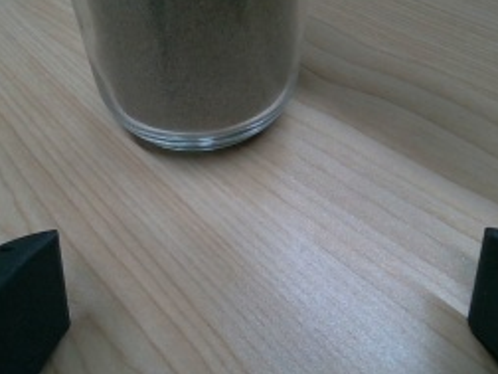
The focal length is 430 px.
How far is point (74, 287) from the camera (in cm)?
12.1
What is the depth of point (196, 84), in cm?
13.0
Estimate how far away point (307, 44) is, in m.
0.195
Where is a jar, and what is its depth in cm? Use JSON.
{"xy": [190, 38], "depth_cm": 11.9}
